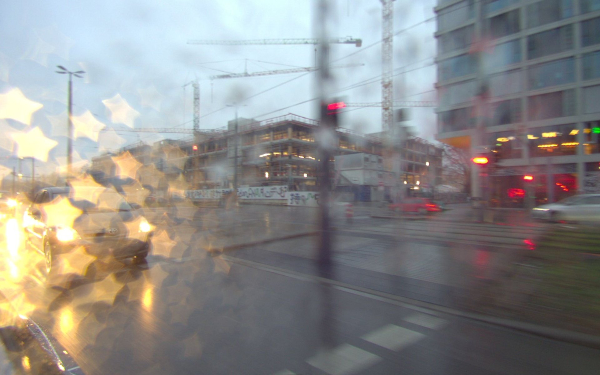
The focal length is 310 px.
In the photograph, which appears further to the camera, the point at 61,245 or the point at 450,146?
the point at 450,146

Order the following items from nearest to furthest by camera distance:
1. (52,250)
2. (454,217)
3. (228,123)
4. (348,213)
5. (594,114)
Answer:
(52,250), (348,213), (454,217), (594,114), (228,123)

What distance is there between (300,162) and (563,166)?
140 ft

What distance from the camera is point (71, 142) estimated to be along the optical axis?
2815 cm

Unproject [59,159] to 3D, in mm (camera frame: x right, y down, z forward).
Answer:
(-20881, -2313, 27619)

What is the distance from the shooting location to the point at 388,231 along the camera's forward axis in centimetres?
1081

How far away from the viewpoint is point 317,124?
67.7 meters

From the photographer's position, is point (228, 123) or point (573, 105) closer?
point (573, 105)

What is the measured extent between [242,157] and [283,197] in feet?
87.2

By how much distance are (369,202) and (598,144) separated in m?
31.2

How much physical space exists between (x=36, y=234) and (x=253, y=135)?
67.6m

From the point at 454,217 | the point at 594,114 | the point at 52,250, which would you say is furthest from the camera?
the point at 594,114

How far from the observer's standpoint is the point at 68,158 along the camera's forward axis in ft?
91.5

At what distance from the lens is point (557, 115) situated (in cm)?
3038

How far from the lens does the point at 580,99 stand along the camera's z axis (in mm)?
29110

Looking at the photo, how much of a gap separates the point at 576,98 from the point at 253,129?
2157 inches

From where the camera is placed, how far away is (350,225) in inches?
550

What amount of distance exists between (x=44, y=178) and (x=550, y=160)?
71.3 meters

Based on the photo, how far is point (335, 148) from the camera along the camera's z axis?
7344 centimetres

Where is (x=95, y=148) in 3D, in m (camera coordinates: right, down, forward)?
(-18.85, -3.48, 29.45)

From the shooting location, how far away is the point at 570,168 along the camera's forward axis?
2966cm

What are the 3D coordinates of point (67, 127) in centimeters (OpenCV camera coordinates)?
(-2022, -512, 2773)

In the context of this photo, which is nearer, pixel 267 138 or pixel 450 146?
pixel 450 146
